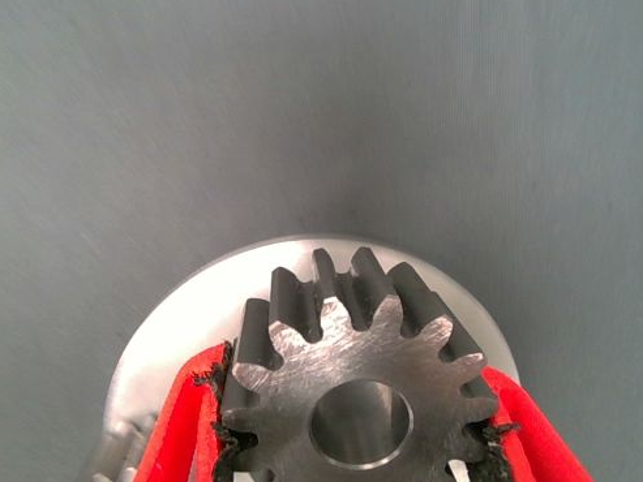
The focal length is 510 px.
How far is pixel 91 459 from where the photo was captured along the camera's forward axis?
158 mm

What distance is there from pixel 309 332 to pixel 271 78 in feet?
0.297

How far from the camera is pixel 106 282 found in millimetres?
150

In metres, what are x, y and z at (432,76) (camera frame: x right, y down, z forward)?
(0.032, -0.047, 0.147)

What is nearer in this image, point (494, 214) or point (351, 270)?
point (351, 270)

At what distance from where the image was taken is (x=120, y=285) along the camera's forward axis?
0.151 meters

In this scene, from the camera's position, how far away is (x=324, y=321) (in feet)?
0.236

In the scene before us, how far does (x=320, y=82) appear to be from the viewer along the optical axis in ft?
0.473

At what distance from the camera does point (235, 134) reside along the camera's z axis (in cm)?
14.5

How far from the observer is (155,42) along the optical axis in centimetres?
13.6

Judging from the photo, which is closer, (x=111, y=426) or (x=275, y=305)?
(x=275, y=305)

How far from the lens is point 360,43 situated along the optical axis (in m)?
0.143

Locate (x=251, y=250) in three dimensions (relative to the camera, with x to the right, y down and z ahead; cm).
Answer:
(-2.1, 0.3, 14.8)

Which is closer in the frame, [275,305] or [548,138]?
[275,305]

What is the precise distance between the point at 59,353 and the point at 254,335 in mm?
104

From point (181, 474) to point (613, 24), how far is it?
16.2cm

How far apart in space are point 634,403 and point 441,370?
0.144m

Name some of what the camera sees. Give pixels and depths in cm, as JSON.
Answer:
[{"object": "planetary gear", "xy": [358, 411], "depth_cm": 8.3}]
